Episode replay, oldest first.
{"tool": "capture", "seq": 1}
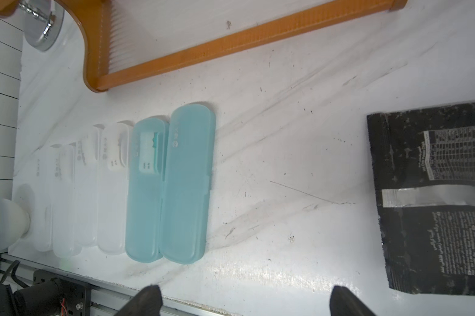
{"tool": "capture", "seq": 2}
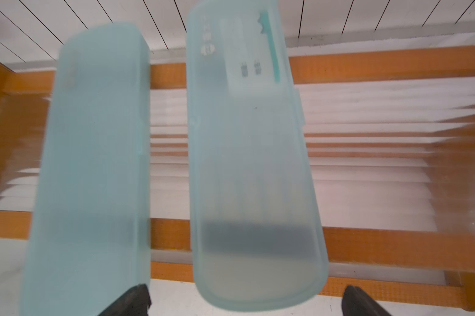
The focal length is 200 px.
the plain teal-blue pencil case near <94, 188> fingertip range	0.116 m
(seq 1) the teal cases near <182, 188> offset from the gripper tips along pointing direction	0.198 m
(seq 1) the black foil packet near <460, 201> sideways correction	right: 0.183 m
